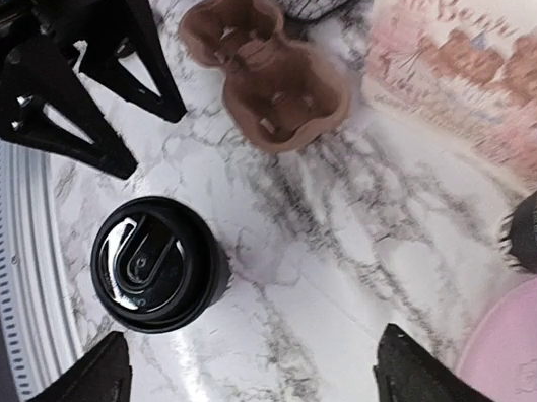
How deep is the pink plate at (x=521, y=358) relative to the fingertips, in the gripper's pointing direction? 6.4 centimetres
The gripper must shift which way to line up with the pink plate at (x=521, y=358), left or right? right
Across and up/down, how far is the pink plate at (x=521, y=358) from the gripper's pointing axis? 25.0 centimetres to the right and 16.5 centimetres down
